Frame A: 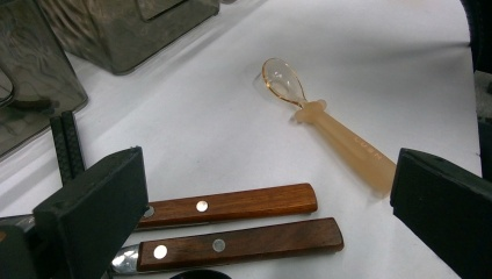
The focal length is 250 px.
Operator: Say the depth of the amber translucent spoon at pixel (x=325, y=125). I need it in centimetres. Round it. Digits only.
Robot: 17
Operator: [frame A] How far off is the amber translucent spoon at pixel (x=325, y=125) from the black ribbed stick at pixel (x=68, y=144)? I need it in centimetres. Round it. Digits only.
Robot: 16
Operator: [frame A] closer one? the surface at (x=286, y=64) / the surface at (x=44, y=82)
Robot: surface at (x=44, y=82)
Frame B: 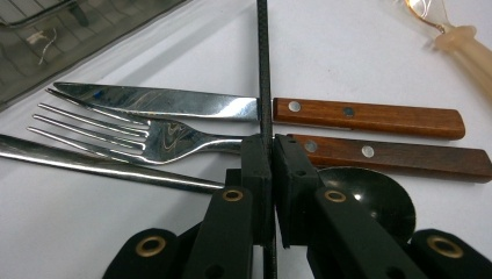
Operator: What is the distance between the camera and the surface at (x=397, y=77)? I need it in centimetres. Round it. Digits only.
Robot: 15
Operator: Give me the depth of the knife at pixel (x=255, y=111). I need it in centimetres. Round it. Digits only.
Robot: 13
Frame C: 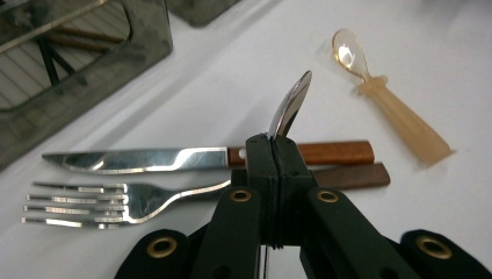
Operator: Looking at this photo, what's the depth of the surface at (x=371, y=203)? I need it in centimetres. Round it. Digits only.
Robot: 16
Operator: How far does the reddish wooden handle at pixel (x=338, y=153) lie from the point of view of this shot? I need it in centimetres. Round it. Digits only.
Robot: 17
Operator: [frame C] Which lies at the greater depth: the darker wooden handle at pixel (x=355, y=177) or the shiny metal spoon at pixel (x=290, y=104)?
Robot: darker wooden handle
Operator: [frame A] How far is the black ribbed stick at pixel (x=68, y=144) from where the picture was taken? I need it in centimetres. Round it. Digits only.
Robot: 15
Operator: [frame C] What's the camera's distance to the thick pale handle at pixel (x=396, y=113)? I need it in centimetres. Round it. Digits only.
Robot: 19
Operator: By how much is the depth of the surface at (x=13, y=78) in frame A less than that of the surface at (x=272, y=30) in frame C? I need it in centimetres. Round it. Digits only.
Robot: 9
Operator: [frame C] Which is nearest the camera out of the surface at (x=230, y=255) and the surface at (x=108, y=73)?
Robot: surface at (x=230, y=255)
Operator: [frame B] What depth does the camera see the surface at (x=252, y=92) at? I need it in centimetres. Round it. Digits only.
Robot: 14
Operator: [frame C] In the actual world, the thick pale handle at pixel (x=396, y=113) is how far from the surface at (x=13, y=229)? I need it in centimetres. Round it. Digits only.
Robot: 25
